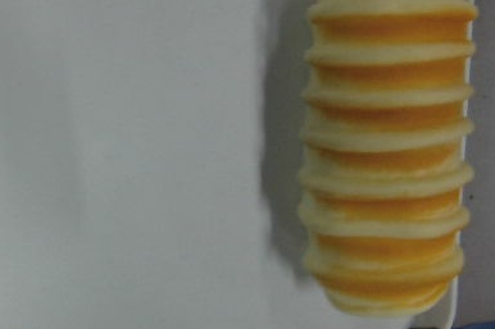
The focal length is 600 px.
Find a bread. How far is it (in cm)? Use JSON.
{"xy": [385, 172], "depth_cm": 21.1}
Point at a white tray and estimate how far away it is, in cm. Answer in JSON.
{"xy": [35, 82], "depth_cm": 24.0}
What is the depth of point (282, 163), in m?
0.253
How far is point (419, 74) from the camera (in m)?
0.205
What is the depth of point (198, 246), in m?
0.258
